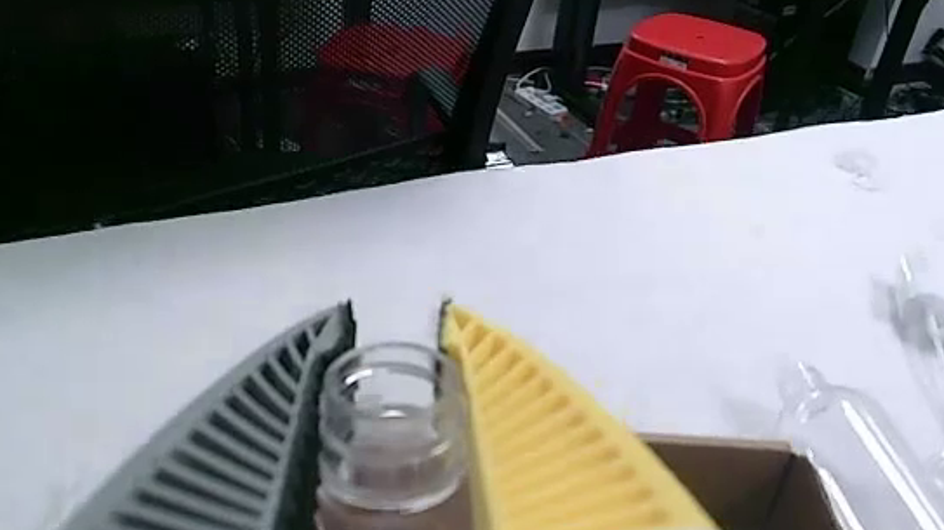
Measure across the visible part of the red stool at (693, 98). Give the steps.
Physical span ≈ 30.4 cm
Edge pixels: (611, 79), (756, 113)
Span in the image = √((756 − 611)² + (113 − 79)²) = 149 px
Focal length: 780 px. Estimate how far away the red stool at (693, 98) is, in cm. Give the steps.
Depth = focal length × physical span / span in the image = 780 × 30.4 / 149 = 159.1 cm
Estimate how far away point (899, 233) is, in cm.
47.2
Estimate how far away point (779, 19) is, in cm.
215.9
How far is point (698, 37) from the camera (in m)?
1.621
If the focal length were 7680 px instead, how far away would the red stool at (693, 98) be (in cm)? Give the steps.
Depth = focal length × physical span / span in the image = 7680 × 30.4 / 149 = 1566.9 cm
